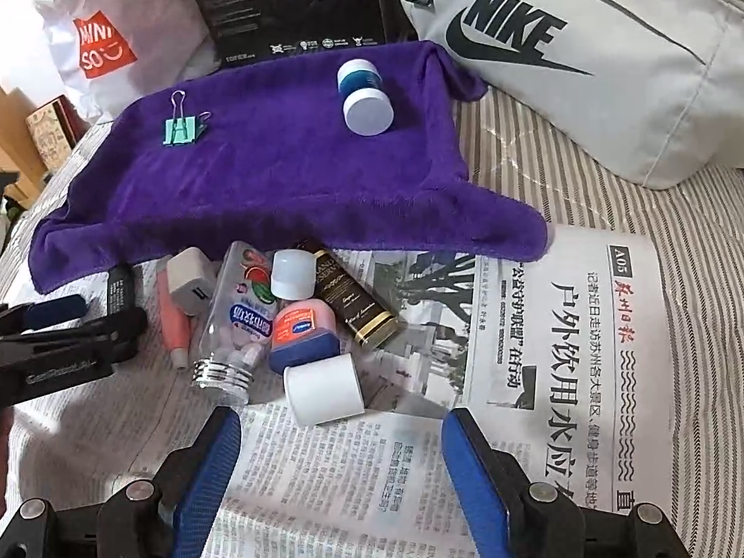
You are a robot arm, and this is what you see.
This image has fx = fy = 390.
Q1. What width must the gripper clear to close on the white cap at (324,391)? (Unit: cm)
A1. 3.2cm

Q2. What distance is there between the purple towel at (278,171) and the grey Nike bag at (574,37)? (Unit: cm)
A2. Looks like 23.7cm.

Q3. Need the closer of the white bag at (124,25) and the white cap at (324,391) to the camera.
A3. The white cap, it seems.

